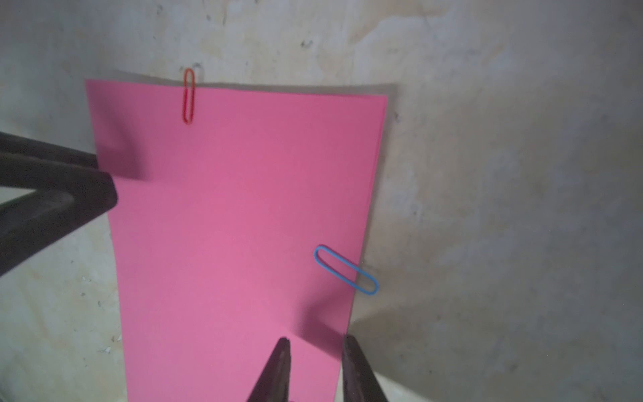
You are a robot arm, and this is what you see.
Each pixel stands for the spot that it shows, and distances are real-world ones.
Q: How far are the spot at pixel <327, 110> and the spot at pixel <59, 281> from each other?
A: 23.4 cm
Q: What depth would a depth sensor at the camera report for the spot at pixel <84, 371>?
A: 18.3 cm
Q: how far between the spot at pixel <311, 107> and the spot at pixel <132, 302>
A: 15.4 cm
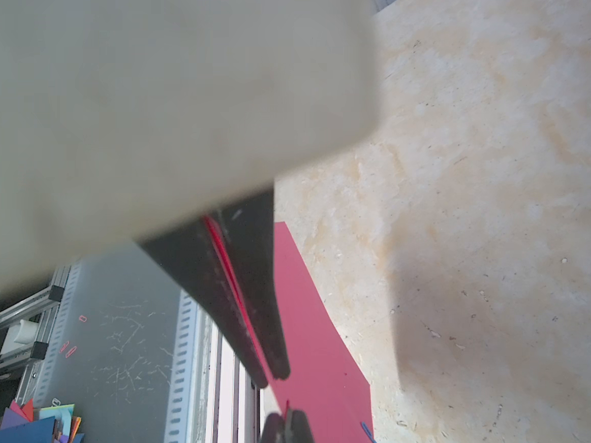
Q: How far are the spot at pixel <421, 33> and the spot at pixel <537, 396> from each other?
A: 40.2 cm
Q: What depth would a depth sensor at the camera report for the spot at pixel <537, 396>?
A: 25.0 cm
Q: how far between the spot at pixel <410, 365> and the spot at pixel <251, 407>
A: 18.0 cm
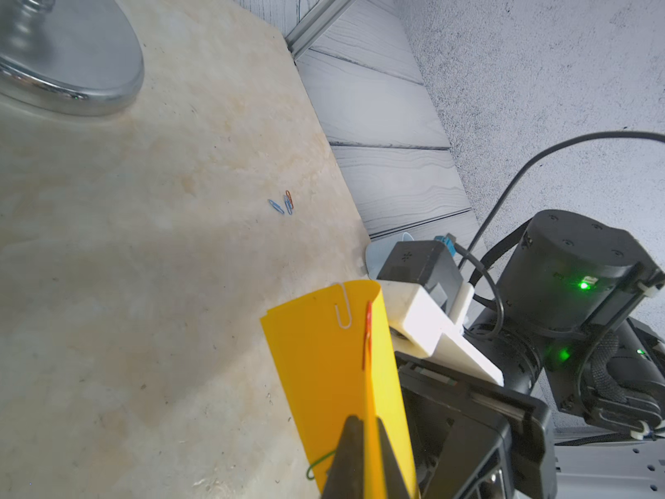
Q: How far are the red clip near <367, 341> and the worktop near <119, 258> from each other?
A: 22.0 cm
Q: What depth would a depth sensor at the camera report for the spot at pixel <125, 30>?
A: 27.3 cm
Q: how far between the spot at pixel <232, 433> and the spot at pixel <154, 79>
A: 32.9 cm
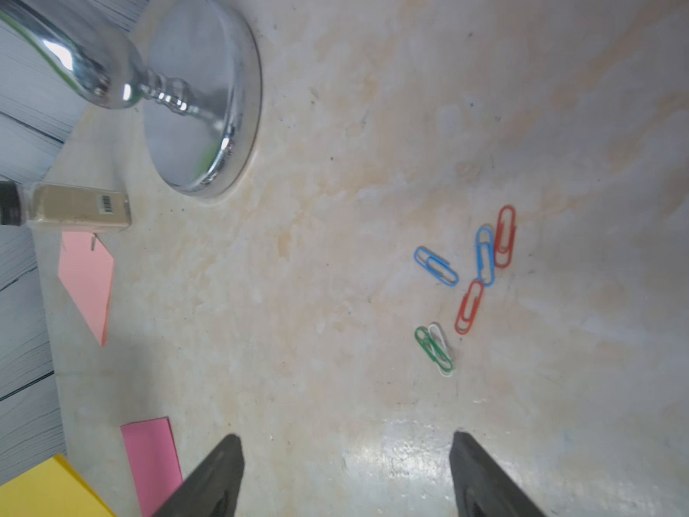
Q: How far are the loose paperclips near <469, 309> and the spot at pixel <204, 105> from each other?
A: 23.6 cm
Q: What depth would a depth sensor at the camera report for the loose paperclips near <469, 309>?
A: 15.1 cm
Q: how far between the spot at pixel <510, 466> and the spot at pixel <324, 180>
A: 18.7 cm
